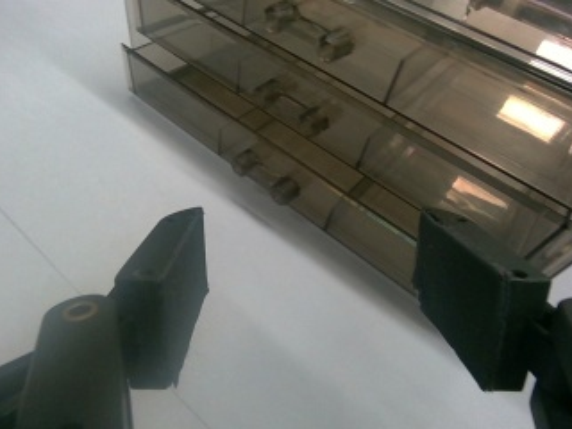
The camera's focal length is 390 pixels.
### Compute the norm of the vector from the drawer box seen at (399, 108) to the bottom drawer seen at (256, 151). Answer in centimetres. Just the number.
7.5

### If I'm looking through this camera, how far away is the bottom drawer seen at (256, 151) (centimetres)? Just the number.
19.2

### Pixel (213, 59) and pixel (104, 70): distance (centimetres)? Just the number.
10.4

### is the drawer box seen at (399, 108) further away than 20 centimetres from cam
Nope

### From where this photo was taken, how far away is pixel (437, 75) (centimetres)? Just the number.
12.7

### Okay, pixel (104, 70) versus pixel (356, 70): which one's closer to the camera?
pixel (356, 70)

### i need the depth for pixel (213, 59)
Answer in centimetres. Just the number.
18.9

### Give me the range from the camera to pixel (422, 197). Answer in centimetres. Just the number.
15.8

